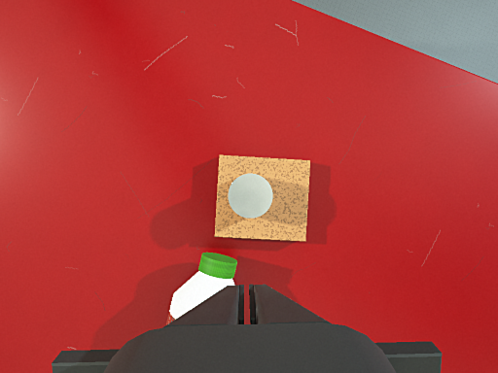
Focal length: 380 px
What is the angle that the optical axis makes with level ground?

87 degrees

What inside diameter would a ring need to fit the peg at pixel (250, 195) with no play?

35 millimeters

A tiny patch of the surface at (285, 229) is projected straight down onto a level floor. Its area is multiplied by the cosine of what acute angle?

0 degrees

